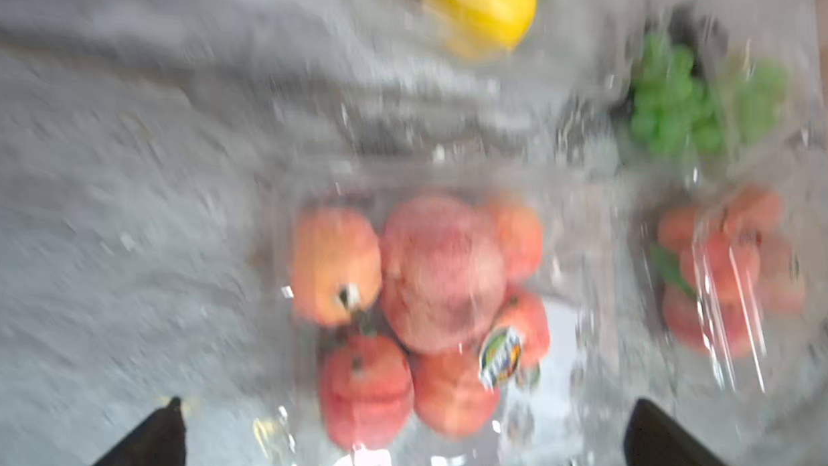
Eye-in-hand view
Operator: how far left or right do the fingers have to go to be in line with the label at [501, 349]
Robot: right: 0.046 metres
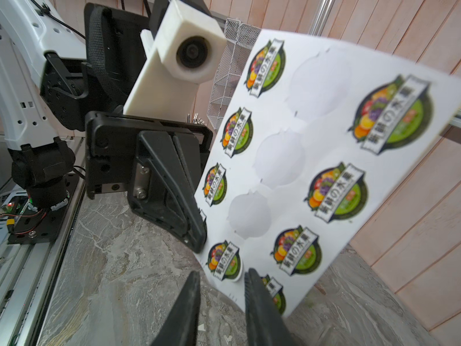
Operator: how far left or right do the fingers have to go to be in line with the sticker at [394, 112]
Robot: right: 0.053 metres
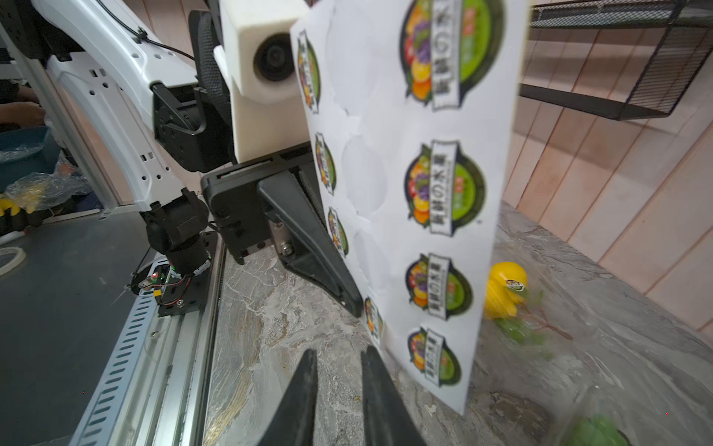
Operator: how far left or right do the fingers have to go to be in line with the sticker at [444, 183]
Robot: right: 0.023 metres
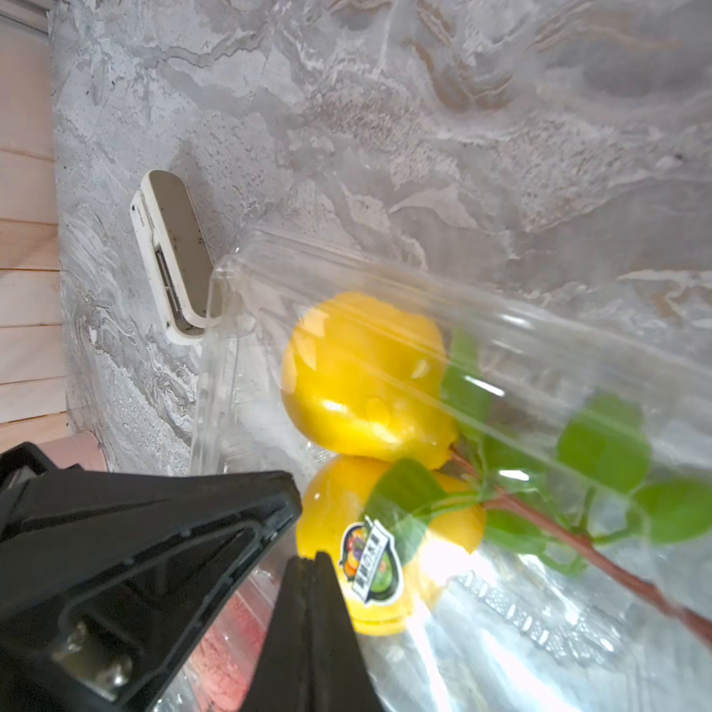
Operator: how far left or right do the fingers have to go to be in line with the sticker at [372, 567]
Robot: right: 0.017 metres
